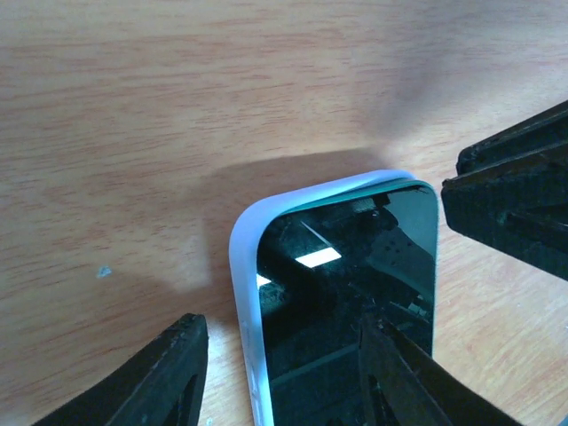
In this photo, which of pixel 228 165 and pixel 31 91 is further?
pixel 228 165

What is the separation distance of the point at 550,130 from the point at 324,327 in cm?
8.2

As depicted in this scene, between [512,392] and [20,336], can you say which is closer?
[20,336]

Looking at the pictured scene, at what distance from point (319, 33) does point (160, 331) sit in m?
0.10

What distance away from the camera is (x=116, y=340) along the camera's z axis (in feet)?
0.31

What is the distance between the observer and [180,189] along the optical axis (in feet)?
0.32

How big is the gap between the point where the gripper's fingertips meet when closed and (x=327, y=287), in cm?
2.1

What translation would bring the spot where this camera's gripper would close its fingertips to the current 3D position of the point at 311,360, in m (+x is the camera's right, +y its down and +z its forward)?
(0.009, 0.014, 0.014)

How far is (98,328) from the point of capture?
0.09 m

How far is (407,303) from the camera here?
125 mm

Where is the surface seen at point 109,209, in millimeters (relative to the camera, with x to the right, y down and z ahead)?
(-44, 0, 89)

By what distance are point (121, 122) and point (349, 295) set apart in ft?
0.28

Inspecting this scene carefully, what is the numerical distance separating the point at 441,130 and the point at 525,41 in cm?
6.9

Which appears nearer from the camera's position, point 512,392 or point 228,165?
point 228,165

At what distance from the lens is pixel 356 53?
0.385ft

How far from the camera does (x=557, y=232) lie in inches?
3.31

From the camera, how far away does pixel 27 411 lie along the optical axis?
87 millimetres

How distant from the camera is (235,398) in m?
0.12

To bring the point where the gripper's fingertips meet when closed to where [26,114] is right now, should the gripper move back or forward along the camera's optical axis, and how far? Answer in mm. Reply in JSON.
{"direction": "back", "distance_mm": 18}

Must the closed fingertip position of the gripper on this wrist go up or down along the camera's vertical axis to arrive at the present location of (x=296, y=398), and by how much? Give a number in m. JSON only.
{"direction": "down", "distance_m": 0.025}

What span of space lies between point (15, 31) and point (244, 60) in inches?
2.10

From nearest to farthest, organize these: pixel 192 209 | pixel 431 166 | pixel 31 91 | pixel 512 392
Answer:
pixel 31 91 → pixel 192 209 → pixel 431 166 → pixel 512 392

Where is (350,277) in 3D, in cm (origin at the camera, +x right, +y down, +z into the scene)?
(2.2, 2.1, 11.1)

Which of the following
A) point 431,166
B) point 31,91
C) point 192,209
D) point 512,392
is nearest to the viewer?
point 31,91

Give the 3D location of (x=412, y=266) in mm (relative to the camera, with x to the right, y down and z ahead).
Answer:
(46, 20, 122)

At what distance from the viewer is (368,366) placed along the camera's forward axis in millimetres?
92
